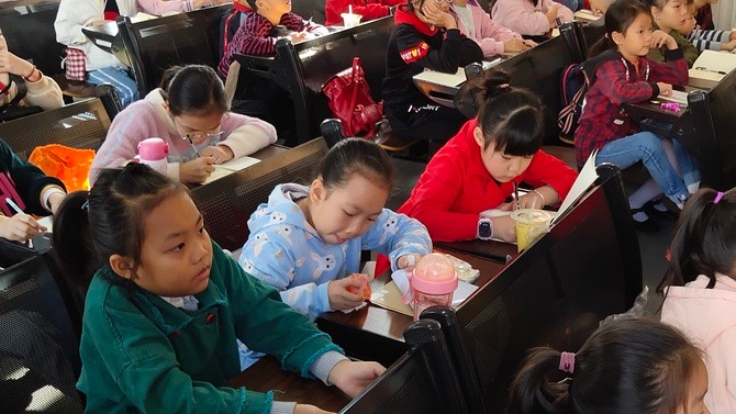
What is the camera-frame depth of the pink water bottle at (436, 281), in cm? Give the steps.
Edges: (449, 256), (414, 316)
Actual span parallel to the image plane ≈ 13.8 cm
Apparent span = √((449 - 414)² + (316 - 256)²) = 69 px
Focal length ≈ 1140 px
Distance = focal length × actual span / apparent span = 1140 × 13.8 / 69 = 228.0 cm
